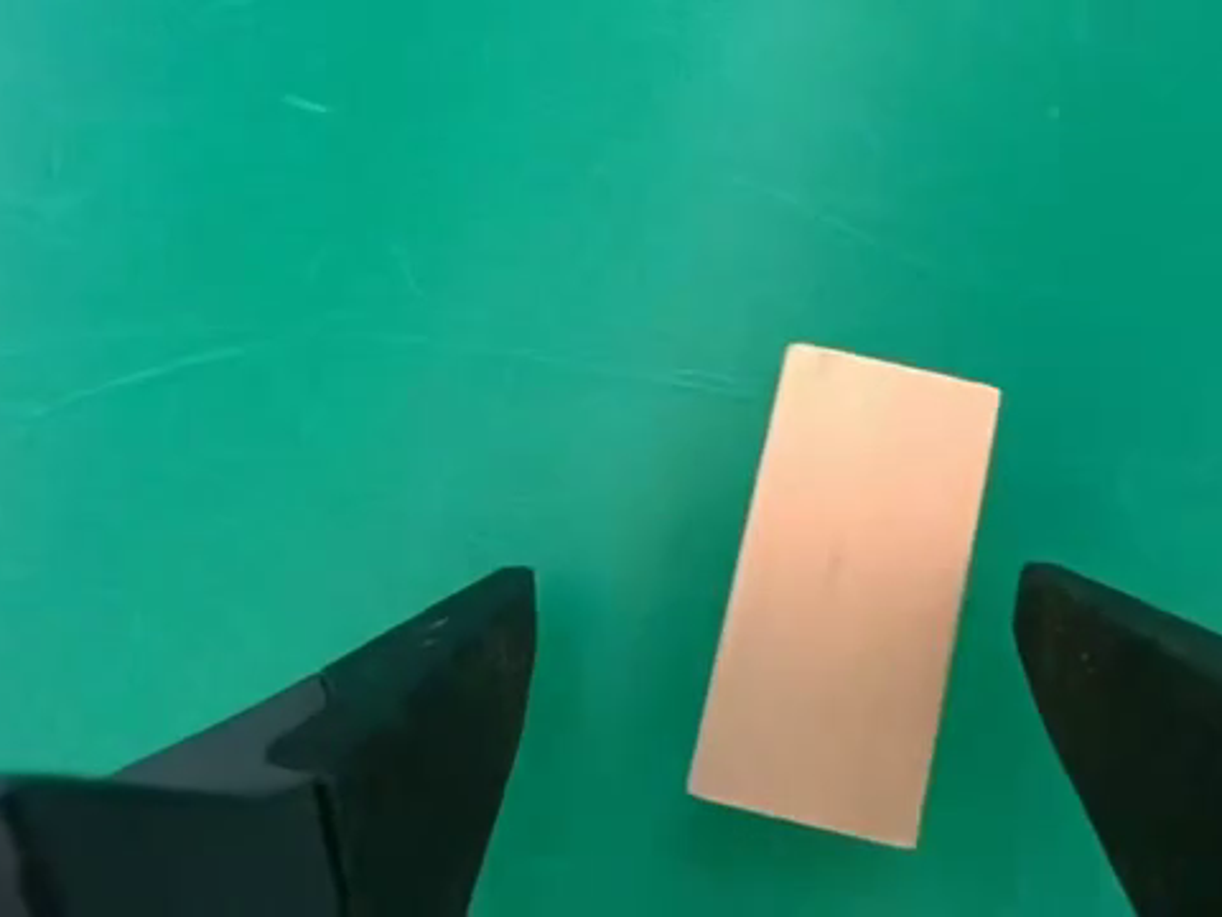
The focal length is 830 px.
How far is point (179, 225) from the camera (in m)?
0.13
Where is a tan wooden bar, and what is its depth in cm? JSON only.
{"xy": [849, 594], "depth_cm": 10.2}
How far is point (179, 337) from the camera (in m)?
0.13
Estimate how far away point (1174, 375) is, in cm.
12.7
